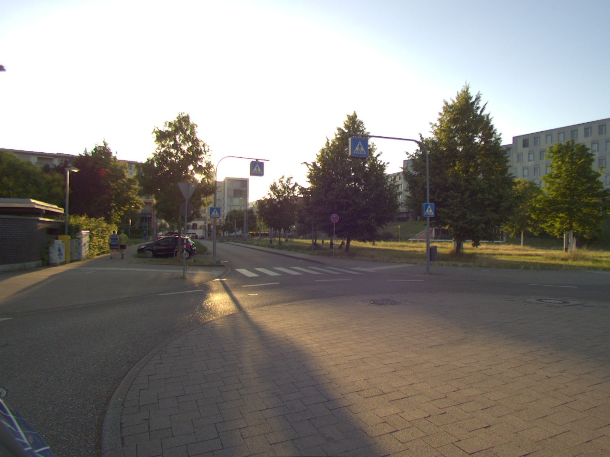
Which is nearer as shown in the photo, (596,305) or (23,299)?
(596,305)

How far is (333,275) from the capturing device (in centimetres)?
1727

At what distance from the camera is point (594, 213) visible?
26.0 metres

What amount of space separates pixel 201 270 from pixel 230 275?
269cm

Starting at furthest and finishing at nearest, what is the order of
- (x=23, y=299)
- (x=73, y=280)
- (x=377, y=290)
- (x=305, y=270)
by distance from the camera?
(x=305, y=270), (x=73, y=280), (x=377, y=290), (x=23, y=299)

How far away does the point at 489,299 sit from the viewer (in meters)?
9.55

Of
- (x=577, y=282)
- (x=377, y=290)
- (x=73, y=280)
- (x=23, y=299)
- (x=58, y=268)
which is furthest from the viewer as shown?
(x=58, y=268)

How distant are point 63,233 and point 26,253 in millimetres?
4242

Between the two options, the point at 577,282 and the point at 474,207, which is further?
the point at 474,207

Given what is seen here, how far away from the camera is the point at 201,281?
49.6 ft

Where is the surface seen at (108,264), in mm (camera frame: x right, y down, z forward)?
(-10073, 1798, 19773)

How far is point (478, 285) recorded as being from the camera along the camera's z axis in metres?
13.2

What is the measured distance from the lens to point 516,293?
35.3 feet

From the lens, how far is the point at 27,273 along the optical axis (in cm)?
1443

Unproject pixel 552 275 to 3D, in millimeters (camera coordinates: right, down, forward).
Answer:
(10783, 2010, 16321)

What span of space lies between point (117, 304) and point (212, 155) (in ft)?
45.3

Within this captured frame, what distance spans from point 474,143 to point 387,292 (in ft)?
54.5

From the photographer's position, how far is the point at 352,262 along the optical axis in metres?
24.5

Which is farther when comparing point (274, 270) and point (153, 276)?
point (274, 270)

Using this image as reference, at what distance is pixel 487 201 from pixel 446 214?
7.47 feet

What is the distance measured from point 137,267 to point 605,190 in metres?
29.4

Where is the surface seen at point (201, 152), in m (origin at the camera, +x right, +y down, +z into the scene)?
(-5.49, -3.96, 20.38)

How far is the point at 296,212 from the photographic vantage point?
139 ft
